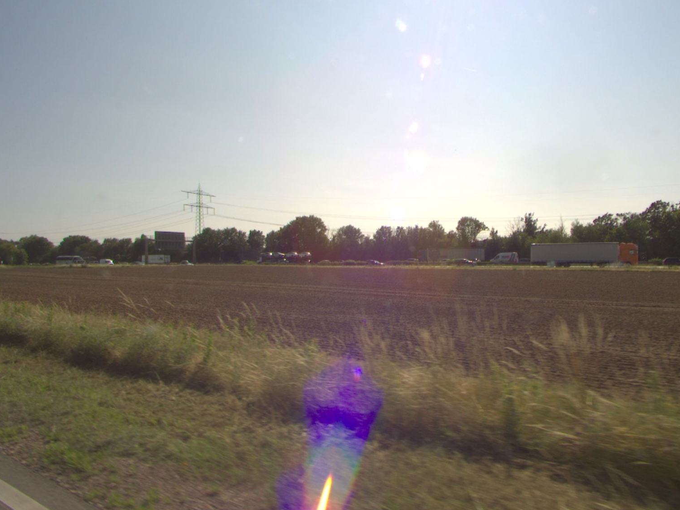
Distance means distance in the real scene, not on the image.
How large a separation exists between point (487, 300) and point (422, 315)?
7.94 meters

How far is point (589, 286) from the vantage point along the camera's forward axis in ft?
116

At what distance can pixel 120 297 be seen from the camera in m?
23.1

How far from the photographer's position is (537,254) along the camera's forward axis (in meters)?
75.9

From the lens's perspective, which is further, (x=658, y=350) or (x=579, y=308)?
(x=579, y=308)

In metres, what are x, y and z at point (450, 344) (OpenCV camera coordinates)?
(2.91, 2.25, 11.35)

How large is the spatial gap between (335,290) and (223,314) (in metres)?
13.6

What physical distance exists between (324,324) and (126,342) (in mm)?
7837

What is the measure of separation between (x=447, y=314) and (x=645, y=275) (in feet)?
150

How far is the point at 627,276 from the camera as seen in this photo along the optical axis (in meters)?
48.3

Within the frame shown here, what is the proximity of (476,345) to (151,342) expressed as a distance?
7691mm

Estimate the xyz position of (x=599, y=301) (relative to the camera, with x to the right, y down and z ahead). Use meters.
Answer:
(14.18, 2.42, 23.12)

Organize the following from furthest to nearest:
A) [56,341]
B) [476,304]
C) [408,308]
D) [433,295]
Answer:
1. [433,295]
2. [476,304]
3. [408,308]
4. [56,341]

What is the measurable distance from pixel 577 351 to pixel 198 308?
14.2 m

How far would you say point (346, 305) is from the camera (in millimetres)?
20485

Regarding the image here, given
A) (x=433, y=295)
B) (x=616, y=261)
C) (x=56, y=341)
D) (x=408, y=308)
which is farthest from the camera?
(x=616, y=261)

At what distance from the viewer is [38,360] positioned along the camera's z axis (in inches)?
312

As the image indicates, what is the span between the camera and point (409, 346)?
11.1 m

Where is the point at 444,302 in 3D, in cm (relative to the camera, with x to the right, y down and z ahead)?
(539, 235, 2228)

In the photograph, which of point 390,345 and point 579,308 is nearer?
point 390,345

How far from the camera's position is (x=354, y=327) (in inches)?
556

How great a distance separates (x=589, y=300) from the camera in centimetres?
2340
